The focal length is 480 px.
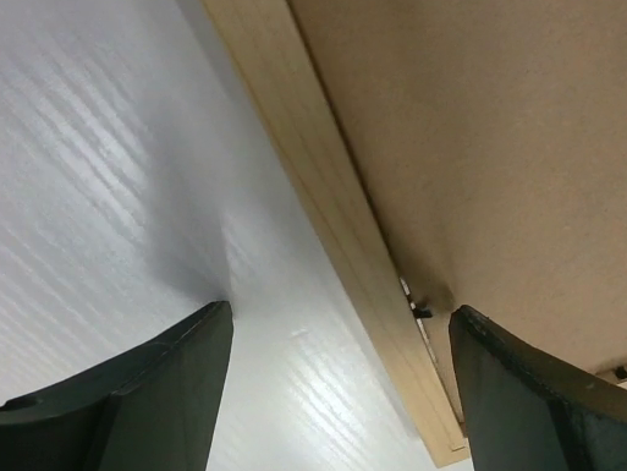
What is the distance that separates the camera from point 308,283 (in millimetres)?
147

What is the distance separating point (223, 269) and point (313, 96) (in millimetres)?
60

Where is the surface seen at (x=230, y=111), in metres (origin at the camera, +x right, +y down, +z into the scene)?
(-0.020, -0.030, 0.117)

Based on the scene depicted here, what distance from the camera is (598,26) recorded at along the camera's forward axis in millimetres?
109

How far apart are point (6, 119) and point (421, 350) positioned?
0.128 m

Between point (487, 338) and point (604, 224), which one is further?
point (604, 224)

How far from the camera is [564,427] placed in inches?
2.74

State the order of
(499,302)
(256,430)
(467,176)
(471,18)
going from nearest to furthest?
(471,18) → (467,176) → (499,302) → (256,430)

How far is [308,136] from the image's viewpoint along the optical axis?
0.112 meters

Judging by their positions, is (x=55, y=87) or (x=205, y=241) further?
(x=205, y=241)

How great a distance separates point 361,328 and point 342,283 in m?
0.032

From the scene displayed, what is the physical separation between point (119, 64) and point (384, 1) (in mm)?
60

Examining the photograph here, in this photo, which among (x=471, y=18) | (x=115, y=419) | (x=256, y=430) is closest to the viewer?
(x=115, y=419)

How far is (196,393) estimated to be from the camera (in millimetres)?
115

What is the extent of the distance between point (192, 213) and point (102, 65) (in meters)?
0.041

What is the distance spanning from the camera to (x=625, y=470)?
0.054m

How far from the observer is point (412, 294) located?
0.476 ft

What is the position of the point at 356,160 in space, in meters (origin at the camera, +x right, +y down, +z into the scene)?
(0.011, -0.019, 0.121)

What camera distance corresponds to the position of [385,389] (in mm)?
178

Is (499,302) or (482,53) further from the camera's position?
(499,302)

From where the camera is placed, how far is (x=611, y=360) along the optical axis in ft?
0.566

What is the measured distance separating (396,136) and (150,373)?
0.254ft

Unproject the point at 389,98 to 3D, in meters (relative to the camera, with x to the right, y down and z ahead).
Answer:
(0.018, -0.032, 0.113)
